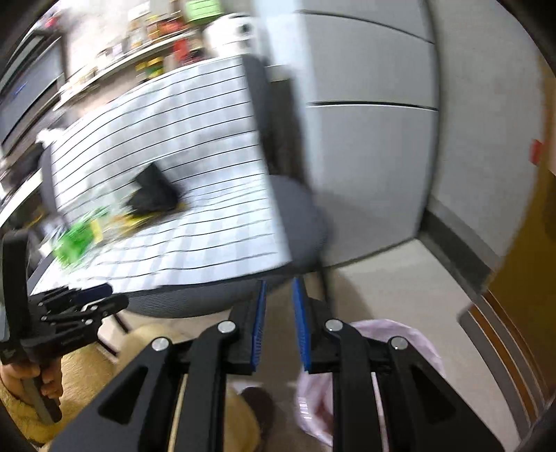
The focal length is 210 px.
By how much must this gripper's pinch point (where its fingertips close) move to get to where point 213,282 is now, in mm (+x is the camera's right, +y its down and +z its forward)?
(-80, 22, 120)

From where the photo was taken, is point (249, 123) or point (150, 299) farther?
point (249, 123)

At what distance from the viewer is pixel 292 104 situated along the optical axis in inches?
23.23

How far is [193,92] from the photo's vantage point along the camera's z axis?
429mm

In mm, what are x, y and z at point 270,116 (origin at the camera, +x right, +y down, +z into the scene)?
(-17, -300, 488)

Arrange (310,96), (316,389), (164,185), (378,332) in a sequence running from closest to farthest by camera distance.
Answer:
1. (316,389)
2. (378,332)
3. (164,185)
4. (310,96)

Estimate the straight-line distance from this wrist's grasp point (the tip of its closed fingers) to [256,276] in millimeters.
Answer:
125

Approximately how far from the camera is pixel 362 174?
1.997 ft

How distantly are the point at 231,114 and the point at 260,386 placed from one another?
0.754m

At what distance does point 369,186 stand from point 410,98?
34.2cm

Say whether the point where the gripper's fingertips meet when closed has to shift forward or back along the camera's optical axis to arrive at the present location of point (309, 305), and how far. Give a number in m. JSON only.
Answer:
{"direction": "back", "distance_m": 0.036}

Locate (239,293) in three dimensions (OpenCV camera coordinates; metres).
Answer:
(-0.045, 0.071, 0.247)

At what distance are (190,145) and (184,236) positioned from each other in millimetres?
280

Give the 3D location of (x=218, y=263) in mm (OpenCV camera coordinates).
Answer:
(-77, 38, 273)

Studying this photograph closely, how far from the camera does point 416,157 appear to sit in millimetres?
612

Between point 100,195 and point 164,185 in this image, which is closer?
point 164,185

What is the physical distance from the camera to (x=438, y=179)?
2.330 feet

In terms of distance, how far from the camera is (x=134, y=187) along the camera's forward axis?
0.495 meters

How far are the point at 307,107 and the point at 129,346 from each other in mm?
631

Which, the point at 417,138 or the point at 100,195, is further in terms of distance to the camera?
the point at 417,138

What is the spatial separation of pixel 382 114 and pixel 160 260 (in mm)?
656

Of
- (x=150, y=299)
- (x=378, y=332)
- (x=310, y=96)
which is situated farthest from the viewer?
(x=310, y=96)

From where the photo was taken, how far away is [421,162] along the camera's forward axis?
63.0 cm

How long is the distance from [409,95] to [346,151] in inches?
12.33

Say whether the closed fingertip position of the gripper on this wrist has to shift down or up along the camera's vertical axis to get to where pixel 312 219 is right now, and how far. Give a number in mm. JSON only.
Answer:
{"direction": "up", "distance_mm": 59}

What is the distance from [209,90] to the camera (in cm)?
43.4

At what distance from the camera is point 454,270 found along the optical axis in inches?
27.24
